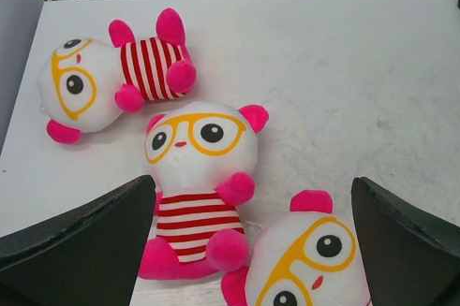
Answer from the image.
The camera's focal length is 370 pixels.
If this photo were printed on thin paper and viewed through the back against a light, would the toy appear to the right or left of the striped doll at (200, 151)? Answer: Right
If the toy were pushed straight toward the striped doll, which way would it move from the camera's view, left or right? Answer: Right
